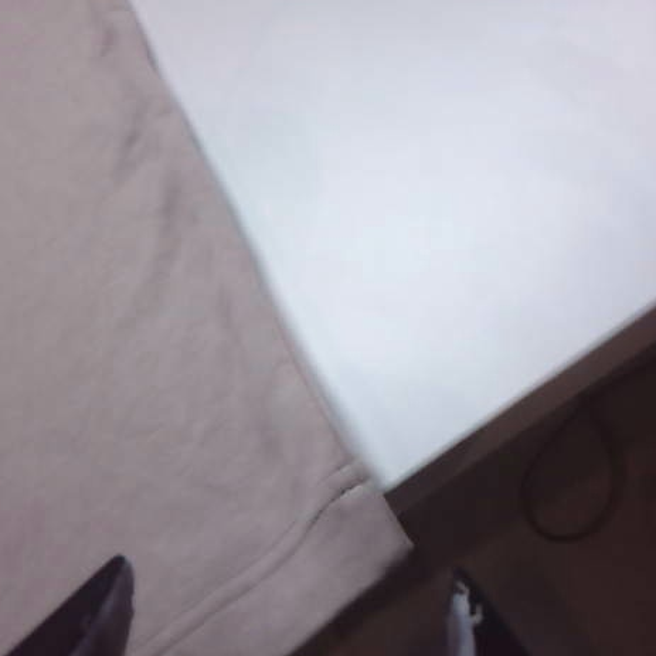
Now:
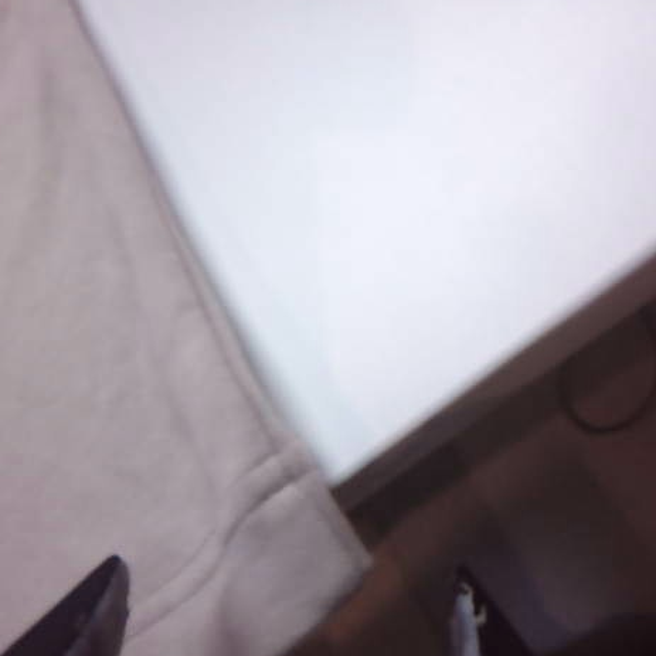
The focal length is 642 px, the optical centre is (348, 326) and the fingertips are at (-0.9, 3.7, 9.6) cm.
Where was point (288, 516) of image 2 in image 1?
[359, 505]
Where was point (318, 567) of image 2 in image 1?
[376, 541]
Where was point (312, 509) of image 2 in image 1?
[375, 502]
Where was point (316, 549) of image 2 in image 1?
[377, 529]
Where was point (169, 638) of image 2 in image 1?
[248, 609]
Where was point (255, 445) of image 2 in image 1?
[336, 456]
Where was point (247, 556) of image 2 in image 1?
[326, 534]
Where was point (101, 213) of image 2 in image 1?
[211, 292]
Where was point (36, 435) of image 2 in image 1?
[130, 460]
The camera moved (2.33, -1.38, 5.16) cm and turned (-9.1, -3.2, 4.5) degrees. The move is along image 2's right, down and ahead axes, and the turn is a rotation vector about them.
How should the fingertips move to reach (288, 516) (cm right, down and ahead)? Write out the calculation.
In image 1: (359, 505)
Lens distortion: small
Corrected for the turn = (359, 505) rotated by (9.1, 3.2, -4.5) degrees = (404, 397)
Disparity in y = 397 − 516 = -119 px
Pixels from centre = 397 − 326 = 71 px
Depth = (focal length × move down − pixels from centre × move ahead) / disparity = (642 × (-1.38) − 71 × 5.16) / (-119) = (-885.96 − 366.36) / (-119) = -1252.32 / (-119) = 10.5 cm
Right of the camera = (x − centre x) × depth / focal length = (288 − 348) × 10.5 / 642 = -1.0 cm
Down from the camera = (y − centre y) × depth / focal length = (516 − 326) × 10.5 / 642 = 3.1 cm
Offset = (right, down, depth) − fingertips = (-1.0, 3.1, 10.5) − (-0.9, 3.7, 9.6) = (-0.1, -0.6, 0.9) cm
Between the fingers? maybe
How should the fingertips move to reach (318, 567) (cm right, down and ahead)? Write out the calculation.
In image 1: (376, 541)
Lens distortion: small
Corrected for the turn = (376, 541) rotated by (9.1, 3.2, -4.5) degrees = (423, 429)
Disparity in y = 429 − 567 = -138 px
Pixels from centre = 429 − 326 = 103 px
Depth = (focal length × move down − pixels from centre × move ahead) / disparity = (642 × (-1.38) − 103 × 5.16) / (-138) = (-885.96 − 531.48) / (-138) = -1417.44 / (-138) = 10.3 cm
Right of the camera = (x − centre x) × depth / focal length = (318 − 348) × 10.3 / 642 = -0.5 cm
Down from the camera = (y − centre y) × depth / focal length = (567 − 326) × 10.3 / 642 = 3.9 cm
Offset = (right, down, depth) − fingertips = (-0.5, 3.9, 10.3) − (-0.9, 3.7, 9.6) = (0.4, 0.2, 0.7) cm
Between the fingers? maybe
